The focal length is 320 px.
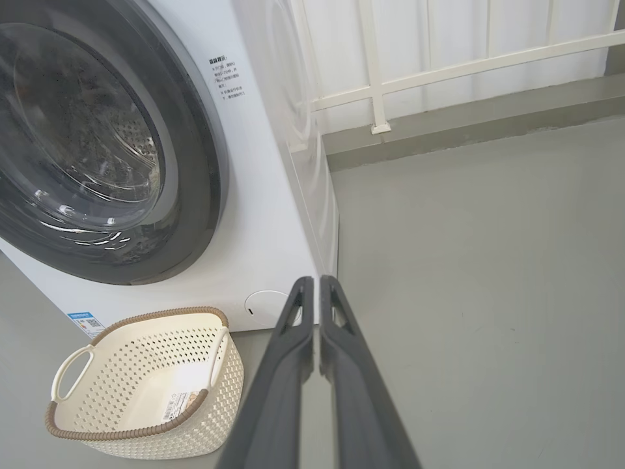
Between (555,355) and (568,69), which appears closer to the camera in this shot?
(555,355)

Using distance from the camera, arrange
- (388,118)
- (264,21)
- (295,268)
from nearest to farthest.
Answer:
1. (264,21)
2. (295,268)
3. (388,118)

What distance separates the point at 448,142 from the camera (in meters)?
1.174

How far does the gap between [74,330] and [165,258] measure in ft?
1.854

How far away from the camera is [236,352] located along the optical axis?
537 mm

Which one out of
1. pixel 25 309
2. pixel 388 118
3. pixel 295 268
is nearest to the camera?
pixel 295 268

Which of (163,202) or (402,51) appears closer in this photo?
(163,202)

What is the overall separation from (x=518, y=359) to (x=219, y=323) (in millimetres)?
485

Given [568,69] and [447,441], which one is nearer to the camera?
[447,441]

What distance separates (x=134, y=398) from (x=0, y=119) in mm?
528

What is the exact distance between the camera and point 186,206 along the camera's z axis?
44.0cm

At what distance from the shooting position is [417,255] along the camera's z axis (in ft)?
2.441

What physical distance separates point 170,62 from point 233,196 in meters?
0.188

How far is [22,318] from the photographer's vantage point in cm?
92.6

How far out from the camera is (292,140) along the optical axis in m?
0.477

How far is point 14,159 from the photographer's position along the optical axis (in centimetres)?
47.5

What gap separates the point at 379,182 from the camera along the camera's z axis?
3.599ft

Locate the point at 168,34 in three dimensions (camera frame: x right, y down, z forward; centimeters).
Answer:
(-15.3, -21.3, 33.1)

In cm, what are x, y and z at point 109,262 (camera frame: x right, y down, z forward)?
(-33.5, 4.6, 51.5)

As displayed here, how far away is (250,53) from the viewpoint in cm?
35.7

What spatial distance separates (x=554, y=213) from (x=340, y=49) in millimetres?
824

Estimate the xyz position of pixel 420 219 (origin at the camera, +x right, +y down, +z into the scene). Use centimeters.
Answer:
(28.8, -4.1, 86.2)

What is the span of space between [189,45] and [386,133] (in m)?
0.979
